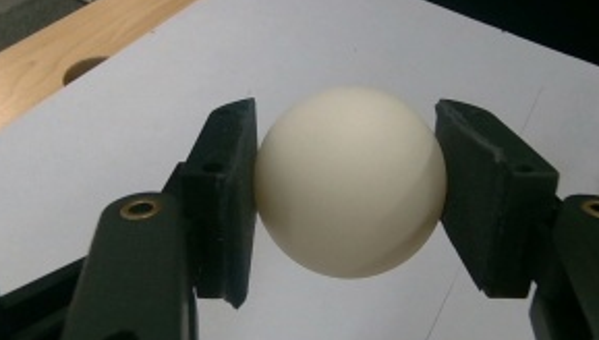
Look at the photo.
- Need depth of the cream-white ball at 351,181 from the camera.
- about 0.097 meters
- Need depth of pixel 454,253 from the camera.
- about 0.265 meters
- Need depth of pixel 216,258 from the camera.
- about 0.085 meters
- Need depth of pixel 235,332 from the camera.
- about 0.229 meters
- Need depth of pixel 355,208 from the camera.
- about 0.095 meters
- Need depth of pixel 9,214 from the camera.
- about 0.267 meters
